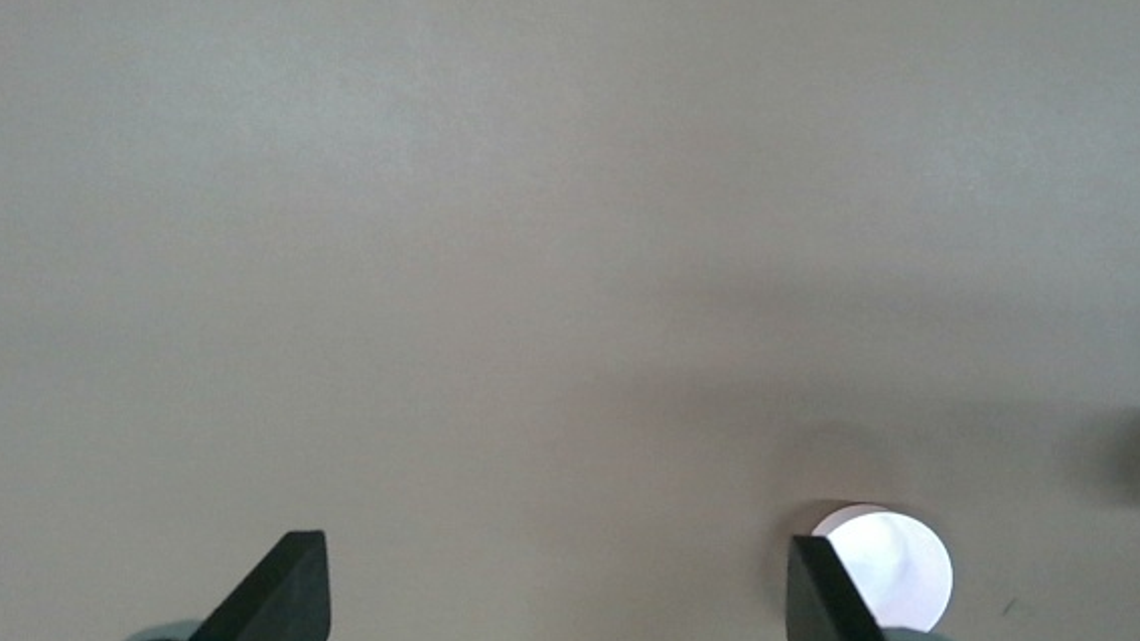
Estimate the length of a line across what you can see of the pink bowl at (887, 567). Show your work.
Physical size: about 11.7 cm
Edge pixels: (855, 506), (938, 620)
Size in pixels = sqrt((938 - 855)^2 + (620 - 506)^2) = 141 px
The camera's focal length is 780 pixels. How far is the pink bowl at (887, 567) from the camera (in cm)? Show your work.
Depth = focal length * physical size / size in pixels = 780 * 11.7 / 141 = 64.7 cm
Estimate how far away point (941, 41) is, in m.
0.608
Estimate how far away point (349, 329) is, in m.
0.624
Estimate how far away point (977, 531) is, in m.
0.662
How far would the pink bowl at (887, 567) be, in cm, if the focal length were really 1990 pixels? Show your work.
Depth = focal length * physical size / size in pixels = 1990 * 11.7 / 141 = 165.1 cm
